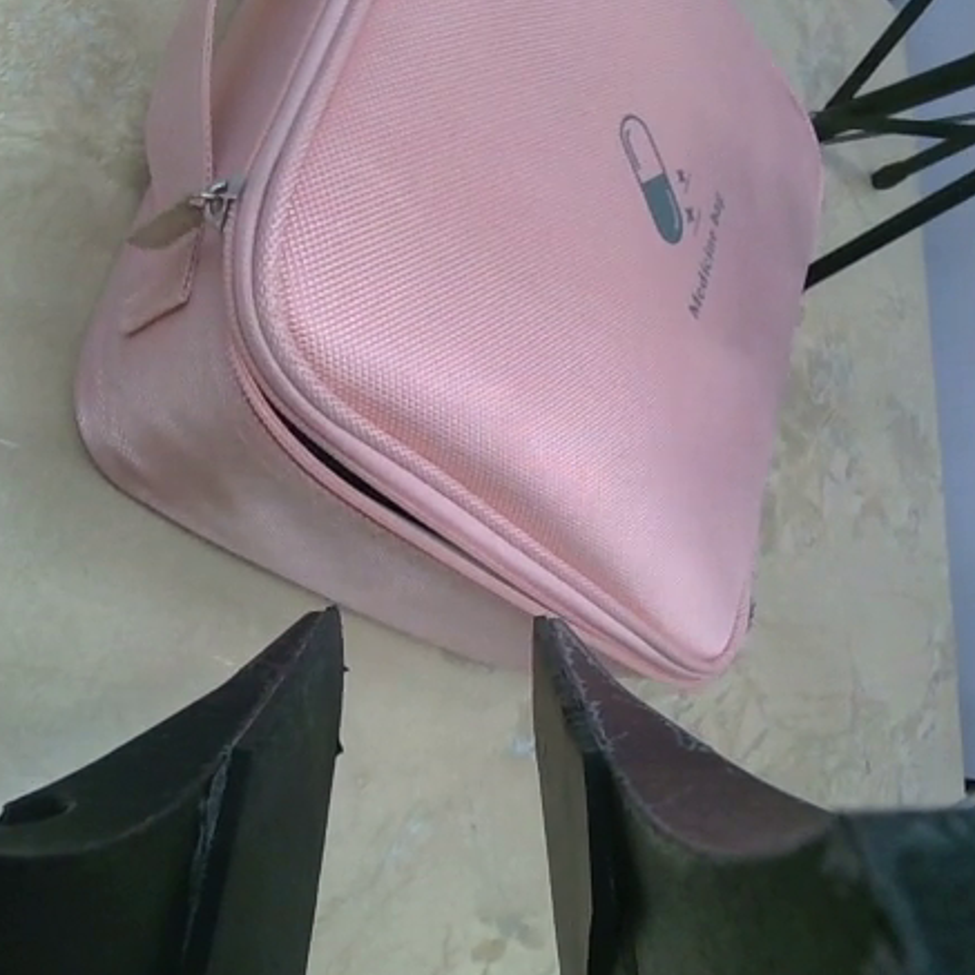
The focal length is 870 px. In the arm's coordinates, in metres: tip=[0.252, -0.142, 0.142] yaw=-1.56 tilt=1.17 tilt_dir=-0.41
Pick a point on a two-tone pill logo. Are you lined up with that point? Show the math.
Two-tone pill logo: pixel (639, 148)
Going straight down, the gripper lands at: (118, 622)
Gap right in the picture ≈ 0.106 m
Gap up in the picture ≈ 0.144 m
Picture right, in the arm's axes = (cos(yaw), sin(yaw)) = (cos(-1.56), sin(-1.56)) = (0.011, -1.000)
Picture up, in the arm's axes = (-sin(yaw), cos(yaw)) = (1.000, 0.011)
Move = gap right * picture right + gap up * picture up = 0.106 * (0.011, -1.000) + 0.144 * (1.000, 0.011) = (0.145, -0.104) m
Goal = tip + move = (0.252, -0.142) + (0.145, -0.104) = (0.397, -0.246) m
Length of the move = sqrt(0.145^2 + (-0.104)^2) = 0.178 m
Lined up (within 0.02 m)? 0.178 >= 0.02, so no
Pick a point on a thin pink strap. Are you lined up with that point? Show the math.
Thin pink strap: pixel (184, 166)
Going straight down, the gripper lands at: (118, 622)
Gap right in the picture ≈ -0.021 m (measured in the arm's xy plane; from this camera angle, the point appears right of the landing spot)
Gap up in the picture ≈ 0.102 m
Picture right, in the arm's axes = (cos(yaw), sin(yaw)) = (cos(-1.56), sin(-1.56)) = (0.011, -1.000)
Picture up, in the arm's axes = (-sin(yaw), cos(yaw)) = (1.000, 0.011)
Move = gap right * picture right + gap up * picture up = -0.021 * (0.011, -1.000) + 0.102 * (1.000, 0.011) = (0.102, 0.022) m
Goal = tip + move = (0.252, -0.142) + (0.102, 0.022) = (0.354, -0.120) m
Length of the move = sqrt(0.102^2 + 0.022^2) = 0.104 m
Lined up (within 0.02 m)? 0.104 >= 0.02, so no
